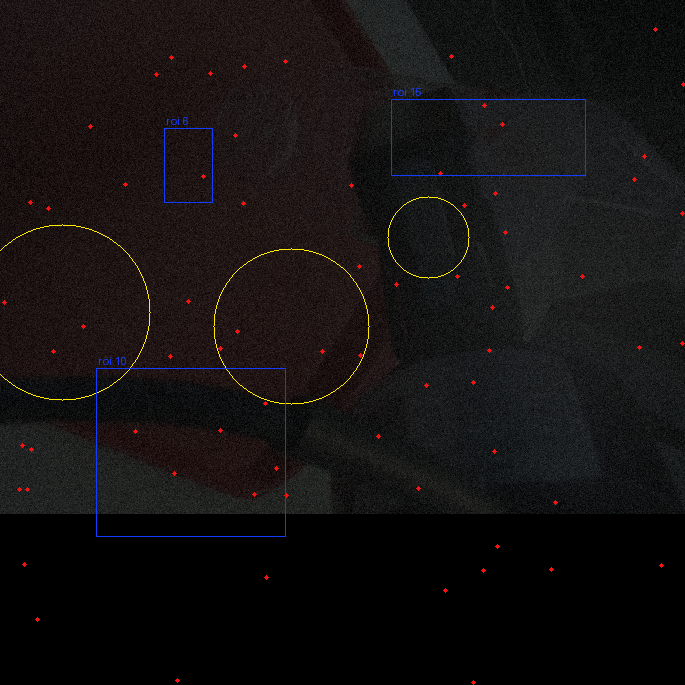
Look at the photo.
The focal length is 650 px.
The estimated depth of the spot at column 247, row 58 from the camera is 0.325 m.
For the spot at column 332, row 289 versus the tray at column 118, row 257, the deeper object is the spot at column 332, row 289.
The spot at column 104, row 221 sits 0.299 m from the camera.
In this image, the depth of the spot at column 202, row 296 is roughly 0.348 m.
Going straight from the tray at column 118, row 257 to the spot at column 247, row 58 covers 0.116 m.
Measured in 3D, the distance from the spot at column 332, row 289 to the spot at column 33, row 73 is 0.212 m.
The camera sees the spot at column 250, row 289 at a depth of 0.369 m.
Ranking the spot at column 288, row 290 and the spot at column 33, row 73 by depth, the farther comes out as the spot at column 288, row 290.
